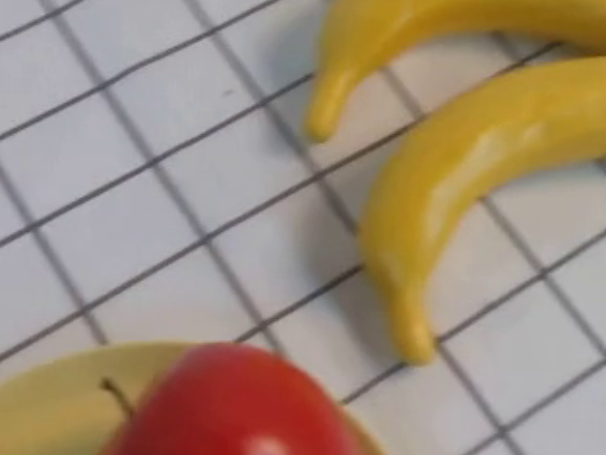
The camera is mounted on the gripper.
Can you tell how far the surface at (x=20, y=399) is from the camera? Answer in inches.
15.4 inches.
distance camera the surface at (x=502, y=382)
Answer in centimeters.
40.3 centimeters.
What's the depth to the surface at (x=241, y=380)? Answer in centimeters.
33.0 centimeters.
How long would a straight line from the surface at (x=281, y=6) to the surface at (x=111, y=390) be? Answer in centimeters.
17.1 centimeters.
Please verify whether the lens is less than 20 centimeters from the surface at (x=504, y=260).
No.
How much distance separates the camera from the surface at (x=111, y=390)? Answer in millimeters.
398 millimeters.
